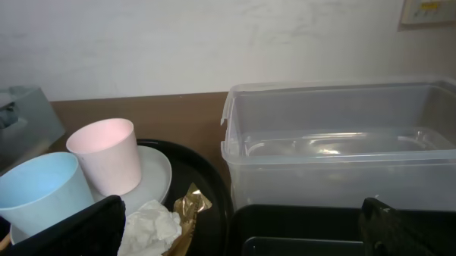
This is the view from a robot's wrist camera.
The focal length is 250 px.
**Question:** Is the small pale blue cylindrical cup at pixel (49, 183) positioned on the left of my jaws?
Options: Yes | No
**Answer:** Yes

**Question:** In this wrist-camera shot, is the small pale blue cylindrical cup at pixel (49, 183) to the right or the left of the round tray at pixel (193, 170)?
Options: left | right
**Answer:** left

